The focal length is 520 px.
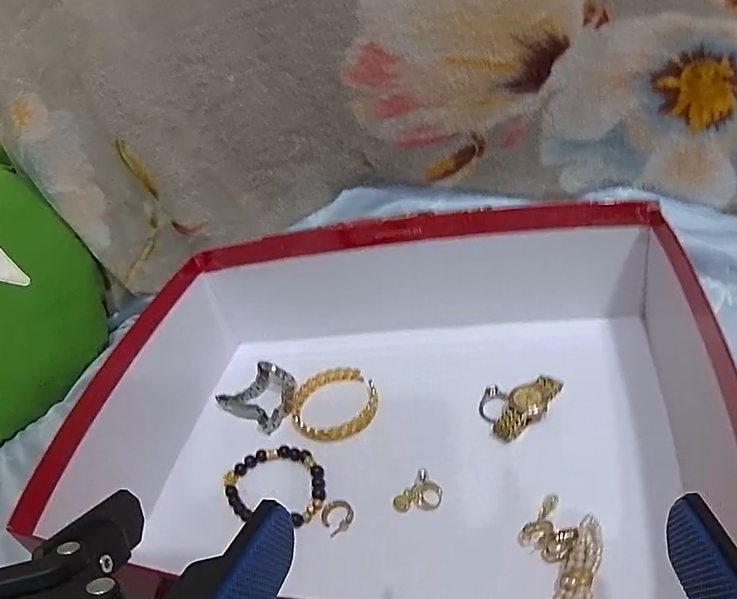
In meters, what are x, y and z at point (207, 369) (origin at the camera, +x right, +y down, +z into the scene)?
(-0.124, 0.049, 0.383)

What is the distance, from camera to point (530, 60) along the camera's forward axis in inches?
13.07

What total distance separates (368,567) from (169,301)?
22.6 centimetres

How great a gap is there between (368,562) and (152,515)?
0.155 metres

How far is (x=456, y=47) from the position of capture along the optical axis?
33.8 cm

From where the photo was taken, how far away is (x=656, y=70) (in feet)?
1.013

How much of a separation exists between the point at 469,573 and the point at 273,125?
35.5cm

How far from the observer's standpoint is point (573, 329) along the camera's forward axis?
33.2 centimetres

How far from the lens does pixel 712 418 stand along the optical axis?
0.590 feet

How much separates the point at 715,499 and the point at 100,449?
31.9 cm

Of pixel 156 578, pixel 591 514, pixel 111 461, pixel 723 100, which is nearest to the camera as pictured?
pixel 156 578

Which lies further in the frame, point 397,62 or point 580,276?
point 397,62

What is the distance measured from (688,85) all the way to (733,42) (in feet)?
0.163

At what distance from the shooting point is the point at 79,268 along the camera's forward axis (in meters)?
0.507

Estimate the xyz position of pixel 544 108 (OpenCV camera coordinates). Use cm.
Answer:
(12.2, -14.5, 35.5)

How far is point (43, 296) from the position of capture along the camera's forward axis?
0.470 m

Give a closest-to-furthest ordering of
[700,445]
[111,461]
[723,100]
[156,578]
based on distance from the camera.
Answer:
1. [156,578]
2. [700,445]
3. [111,461]
4. [723,100]

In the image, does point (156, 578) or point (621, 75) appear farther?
point (621, 75)

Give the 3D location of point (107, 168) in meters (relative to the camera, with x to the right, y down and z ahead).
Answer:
(-0.258, -0.131, 0.456)

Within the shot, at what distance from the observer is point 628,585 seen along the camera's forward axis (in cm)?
18.5

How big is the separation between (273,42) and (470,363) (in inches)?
10.94

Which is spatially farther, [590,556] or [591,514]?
[591,514]

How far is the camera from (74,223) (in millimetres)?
500
